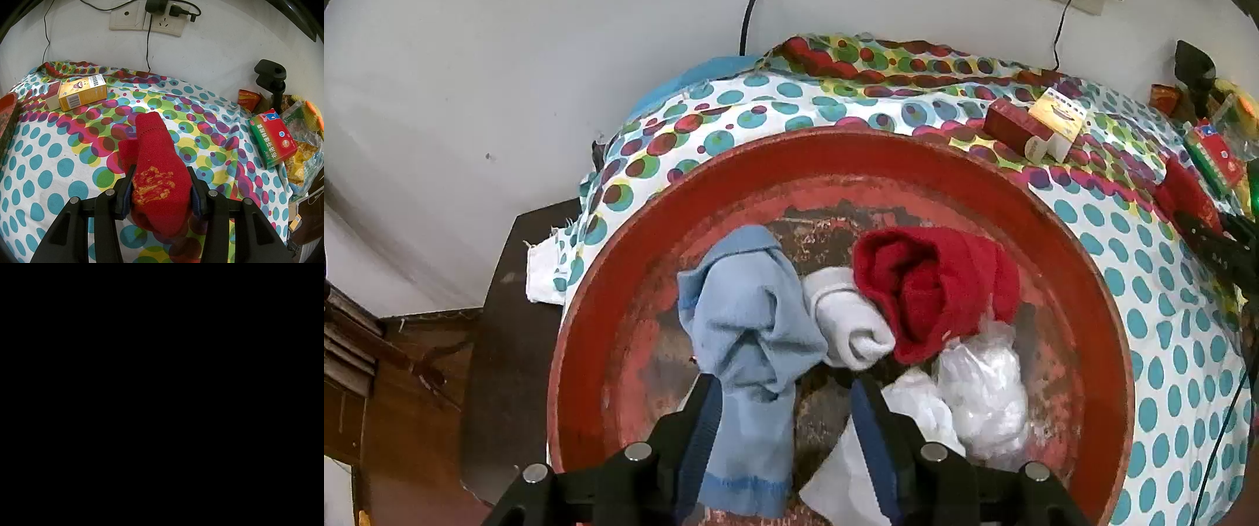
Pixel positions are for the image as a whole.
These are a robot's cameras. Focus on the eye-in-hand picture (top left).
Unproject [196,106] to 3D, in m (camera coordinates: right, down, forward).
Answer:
(0.068, -0.060, 0.230)

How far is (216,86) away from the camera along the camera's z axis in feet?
0.915

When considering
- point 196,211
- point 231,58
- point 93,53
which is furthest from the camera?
point 93,53

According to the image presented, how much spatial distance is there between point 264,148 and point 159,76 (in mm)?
273

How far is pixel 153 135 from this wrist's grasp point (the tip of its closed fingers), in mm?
48

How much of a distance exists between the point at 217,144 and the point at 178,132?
0.206 ft

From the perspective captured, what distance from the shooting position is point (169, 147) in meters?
0.099

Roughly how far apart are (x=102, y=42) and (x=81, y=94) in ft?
0.593

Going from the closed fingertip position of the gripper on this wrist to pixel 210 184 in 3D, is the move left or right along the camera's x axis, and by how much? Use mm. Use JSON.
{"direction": "right", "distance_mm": 57}

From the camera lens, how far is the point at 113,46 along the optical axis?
230mm

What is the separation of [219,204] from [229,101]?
0.296 m

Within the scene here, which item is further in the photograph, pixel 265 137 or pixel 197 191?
pixel 265 137

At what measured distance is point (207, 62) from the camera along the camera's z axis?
0.237m

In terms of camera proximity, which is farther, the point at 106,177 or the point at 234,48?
the point at 234,48

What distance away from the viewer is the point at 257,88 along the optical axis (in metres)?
0.246

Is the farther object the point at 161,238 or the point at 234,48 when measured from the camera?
the point at 234,48

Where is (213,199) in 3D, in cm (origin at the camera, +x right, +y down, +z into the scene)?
(3.4, 4.0, 6.8)

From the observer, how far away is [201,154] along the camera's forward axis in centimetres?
16.0

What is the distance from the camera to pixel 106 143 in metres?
0.144

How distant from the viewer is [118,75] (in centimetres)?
25.6

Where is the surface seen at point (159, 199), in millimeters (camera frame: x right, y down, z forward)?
(-1, 40, 72)

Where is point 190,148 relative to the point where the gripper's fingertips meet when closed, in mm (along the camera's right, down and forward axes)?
(37, -21, 33)

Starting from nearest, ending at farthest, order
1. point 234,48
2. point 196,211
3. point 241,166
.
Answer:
point 196,211 → point 241,166 → point 234,48

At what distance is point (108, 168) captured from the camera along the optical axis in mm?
124

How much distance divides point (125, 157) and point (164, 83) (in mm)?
201

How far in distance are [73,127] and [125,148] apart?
93mm

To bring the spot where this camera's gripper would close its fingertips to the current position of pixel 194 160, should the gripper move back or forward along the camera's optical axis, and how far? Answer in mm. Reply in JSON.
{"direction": "forward", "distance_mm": 23}
